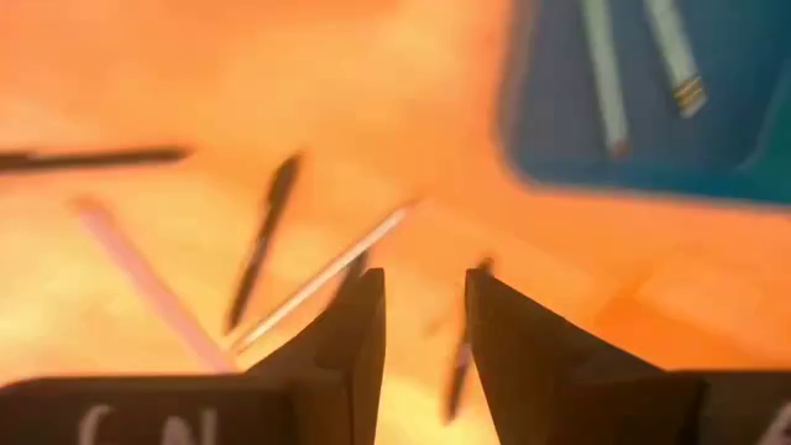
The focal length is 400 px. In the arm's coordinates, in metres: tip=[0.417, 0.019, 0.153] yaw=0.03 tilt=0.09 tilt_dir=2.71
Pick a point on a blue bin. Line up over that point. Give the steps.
Blue bin: pixel (714, 155)
Where the gripper would land: (429, 171)
Offset right in the image ≈ 0.179 m
Offset up in the image ≈ 0.012 m
Image right, in the arm's axes = (cos(yaw), sin(yaw)) = (cos(0.03), sin(0.03)) = (1.000, 0.030)
Image up, in the arm's axes = (-sin(yaw), cos(yaw)) = (-0.030, 1.000)
Move = offset right × image right + offset up × image up = 0.179 × (1.000, 0.030) + 0.012 × (-0.030, 1.000) = (0.179, 0.017) m
New position = tip + move = (0.417, 0.019) + (0.179, 0.017) = (0.596, 0.036) m
Length of the move = √(0.179² + 0.017²) = 0.180 m
Lined up to begin with (within 0.02 m)? 0.180 ≥ 0.02, so no
